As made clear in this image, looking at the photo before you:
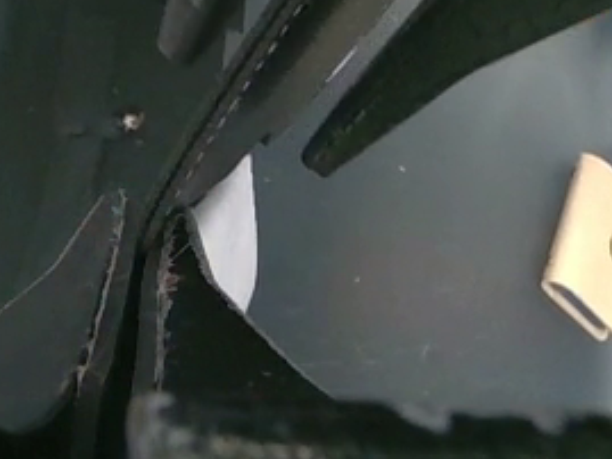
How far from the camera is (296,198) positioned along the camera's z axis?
492 millimetres

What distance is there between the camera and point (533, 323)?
0.615 m

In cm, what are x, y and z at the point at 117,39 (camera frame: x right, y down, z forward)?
(-9.2, -9.3, 42.5)

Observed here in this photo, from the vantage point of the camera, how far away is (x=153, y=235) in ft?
0.404

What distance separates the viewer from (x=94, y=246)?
0.118 m

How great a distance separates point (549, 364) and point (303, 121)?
0.806 feet

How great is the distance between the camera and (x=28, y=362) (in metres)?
0.080

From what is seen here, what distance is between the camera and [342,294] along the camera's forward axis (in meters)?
0.506

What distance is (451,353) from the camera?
0.559m

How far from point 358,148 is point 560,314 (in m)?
0.523

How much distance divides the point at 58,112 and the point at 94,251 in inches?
11.99

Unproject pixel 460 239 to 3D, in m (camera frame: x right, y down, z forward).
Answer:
(0.094, 0.005, 0.577)

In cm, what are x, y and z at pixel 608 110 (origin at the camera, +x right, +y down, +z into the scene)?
(22.7, -9.3, 71.1)

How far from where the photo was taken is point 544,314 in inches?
24.54

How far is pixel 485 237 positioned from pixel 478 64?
48.4cm

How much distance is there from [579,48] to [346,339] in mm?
330

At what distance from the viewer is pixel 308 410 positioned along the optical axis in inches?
1.39
